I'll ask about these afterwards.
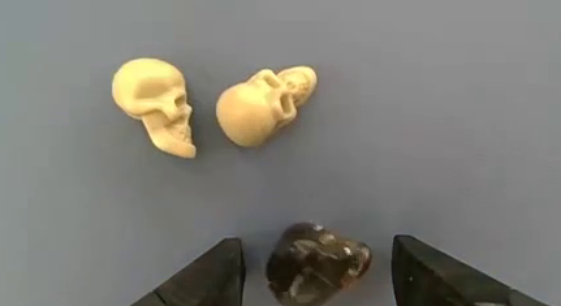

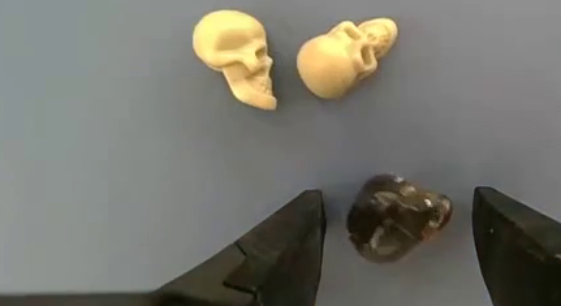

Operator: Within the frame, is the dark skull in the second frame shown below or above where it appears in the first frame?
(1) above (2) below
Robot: (1)
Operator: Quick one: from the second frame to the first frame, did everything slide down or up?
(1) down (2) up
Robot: (1)
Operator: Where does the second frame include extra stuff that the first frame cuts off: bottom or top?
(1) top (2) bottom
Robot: (2)
